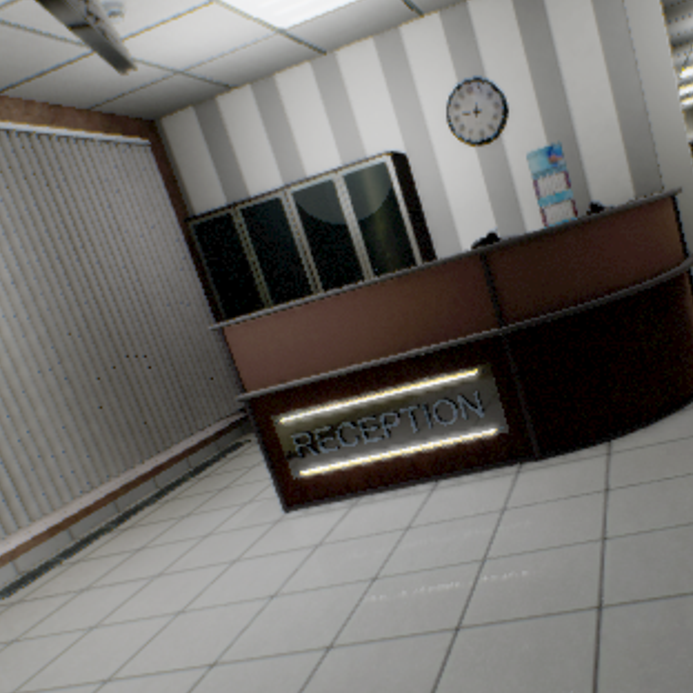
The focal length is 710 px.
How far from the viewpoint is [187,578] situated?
386 centimetres

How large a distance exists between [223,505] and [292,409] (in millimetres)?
1276

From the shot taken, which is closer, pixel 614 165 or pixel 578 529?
pixel 578 529

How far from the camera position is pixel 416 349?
3.88 meters

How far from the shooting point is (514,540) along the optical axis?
114 inches

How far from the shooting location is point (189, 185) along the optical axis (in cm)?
807

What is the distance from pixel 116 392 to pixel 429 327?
3.38m

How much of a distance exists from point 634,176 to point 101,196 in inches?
186

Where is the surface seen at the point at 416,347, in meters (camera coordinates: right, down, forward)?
(0.40, 0.02, 3.91)

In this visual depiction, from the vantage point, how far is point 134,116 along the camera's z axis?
7.70 meters

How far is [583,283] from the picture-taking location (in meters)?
3.62

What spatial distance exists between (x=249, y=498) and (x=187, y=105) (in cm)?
443

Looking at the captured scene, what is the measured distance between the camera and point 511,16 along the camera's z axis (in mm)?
6552

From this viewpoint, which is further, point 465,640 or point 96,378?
point 96,378

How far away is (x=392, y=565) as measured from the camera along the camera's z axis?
3090 millimetres

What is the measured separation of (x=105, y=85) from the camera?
21.7 ft

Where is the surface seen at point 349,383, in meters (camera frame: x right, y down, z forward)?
(0.05, 0.22, 4.10)

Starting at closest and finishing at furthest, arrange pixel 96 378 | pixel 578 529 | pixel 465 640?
pixel 465 640 → pixel 578 529 → pixel 96 378

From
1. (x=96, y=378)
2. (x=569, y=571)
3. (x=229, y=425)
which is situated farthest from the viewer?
(x=229, y=425)

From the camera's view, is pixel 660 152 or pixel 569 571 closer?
pixel 569 571

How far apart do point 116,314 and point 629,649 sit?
5.47m

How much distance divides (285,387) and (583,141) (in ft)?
13.3

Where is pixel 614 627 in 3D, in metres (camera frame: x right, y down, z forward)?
(0.82, 0.87, 2.01)
